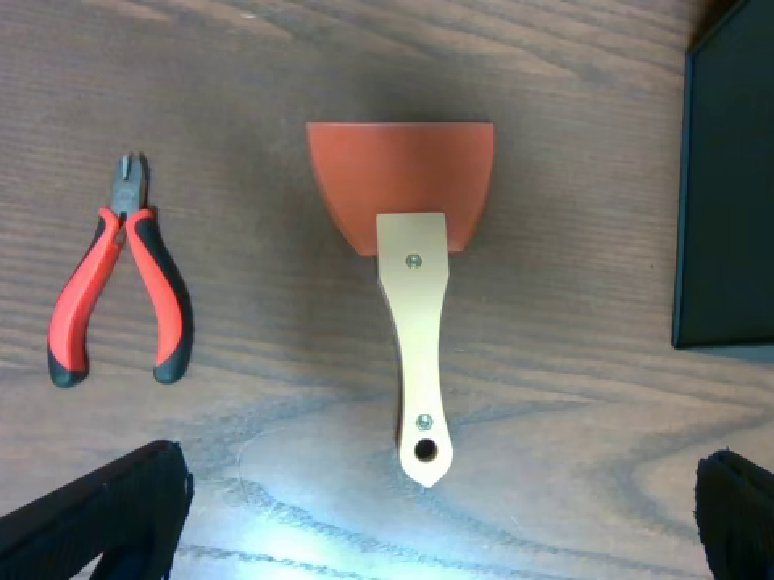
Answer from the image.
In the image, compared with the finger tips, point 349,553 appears lower.
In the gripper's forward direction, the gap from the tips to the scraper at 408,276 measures 15.7 centimeters.
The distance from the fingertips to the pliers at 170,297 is 19.0 centimeters.
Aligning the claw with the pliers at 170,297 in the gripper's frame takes 12.4 centimeters to the left and 3.4 centimeters down.
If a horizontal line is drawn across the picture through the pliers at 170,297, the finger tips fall below it.
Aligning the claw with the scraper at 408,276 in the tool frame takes 1.7 centimeters to the left and 3.1 centimeters down.
